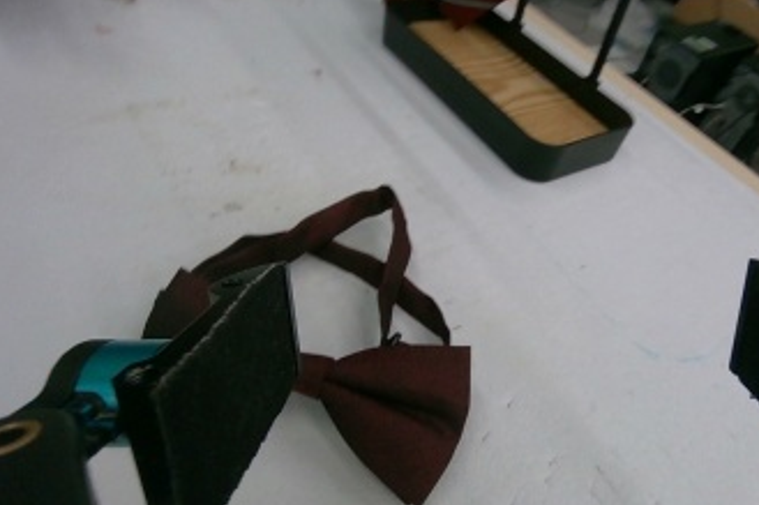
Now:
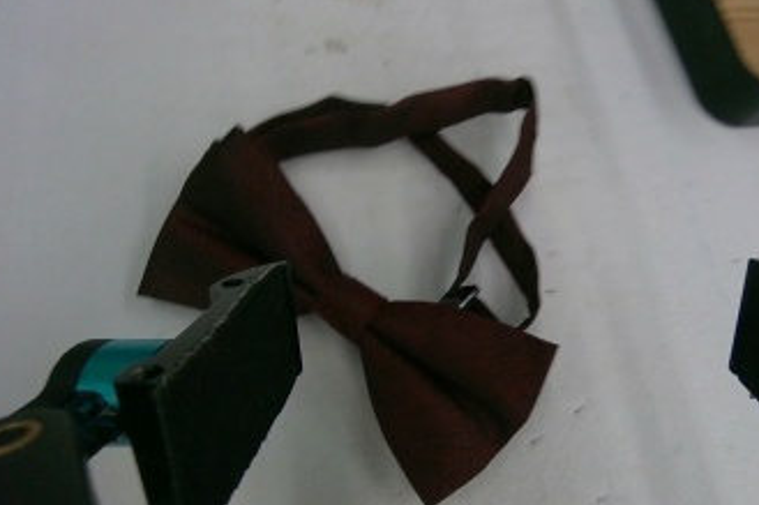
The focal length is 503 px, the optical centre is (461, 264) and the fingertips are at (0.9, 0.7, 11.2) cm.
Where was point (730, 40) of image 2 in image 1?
[519, 128]
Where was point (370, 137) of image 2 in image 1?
[283, 256]
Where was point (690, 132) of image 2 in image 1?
[517, 193]
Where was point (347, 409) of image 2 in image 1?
[326, 463]
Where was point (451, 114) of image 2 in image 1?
[338, 224]
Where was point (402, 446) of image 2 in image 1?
[379, 464]
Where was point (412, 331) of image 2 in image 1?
[361, 368]
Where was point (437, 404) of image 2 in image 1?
[396, 420]
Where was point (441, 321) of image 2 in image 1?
[381, 356]
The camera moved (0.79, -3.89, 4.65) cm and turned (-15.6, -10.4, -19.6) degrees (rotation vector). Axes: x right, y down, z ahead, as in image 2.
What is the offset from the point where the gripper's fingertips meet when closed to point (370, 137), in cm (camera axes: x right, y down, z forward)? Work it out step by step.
Same point in image 1: (283, 256)
Lens distortion: small
Without the rotation = (283, 256) rotated by (15.6, 10.4, 19.6) degrees = (409, 75)
Shift in y = 75 − 137 = -62 px
Pixels from centre = 75 − 264 = -189 px
Depth = (focal length × move down − pixels from centre × move ahead) / shift = (503 × (-3.89) − (-189) × 4.65) / (-62) = (-1956.67 − (-878.85)) / (-62) = -1077.82 / (-62) = 17.4 cm
Right of the camera = (x − centre x) × depth / focal length = (370 − 461) × 17.4 / 503 = -3.1 cm
Down from the camera = (y − centre y) × depth / focal length = (137 − 264) × 17.4 / 503 = -4.4 cm
From the fingertips = (right, down, depth) − fingertips = (-3.1, -4.4, 17.4) − (0.9, 0.7, 11.2) = (-4.0, -5.1, 6.2) cm
Between the fingers? no
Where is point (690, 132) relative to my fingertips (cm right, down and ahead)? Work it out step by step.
Same point in image 1: (517, 193)
Lens distortion: small
Without the rotation = (517, 193) rotated by (15.6, 10.4, 19.6) degrees = (668, 83)
Shift in y = 83 − 132 = -49 px
Pixels from centre = 83 − 264 = -181 px
Depth = (focal length × move down − pixels from centre × move ahead) / shift = (503 × (-3.89) − (-181) × 4.65) / (-49) = (-1956.67 − (-841.65)) / (-49) = -1115.02 / (-49) = 22.8 cm
Right of the camera = (x − centre x) × depth / focal length = (690 − 461) × 22.8 / 503 = 10.4 cm
Down from the camera = (y − centre y) × depth / focal length = (132 − 264) × 22.8 / 503 = -6.0 cm
From the fingertips = (right, down, depth) − fingertips = (10.4, -6.0, 22.8) − (0.9, 0.7, 11.2) = (9.5, -6.7, 11.6) cm
Between the fingers? no
